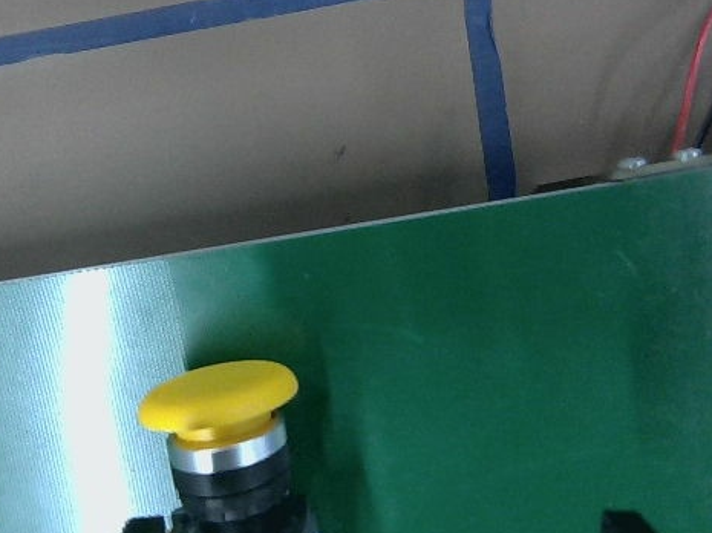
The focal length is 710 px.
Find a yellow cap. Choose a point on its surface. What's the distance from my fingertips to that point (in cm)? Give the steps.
Where the fingertips would meet: at (378, 530), depth ≈ 16.0 cm
Yellow cap: at (219, 405), depth ≈ 16.7 cm
Ahead = object depth - fingertip depth = 16.7 - 16.0 = 0.7 cm
Right of the fingertips ≈ -3.7 cm
Down from the fingertips ≈ -2.7 cm
Total distance = √(ahead² + right² + down²) = √(0.7² + (-3.7)² + (-2.7)²) = 4.6 cm
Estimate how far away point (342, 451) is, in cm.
19.4
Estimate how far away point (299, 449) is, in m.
0.20
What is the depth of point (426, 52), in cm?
25.3
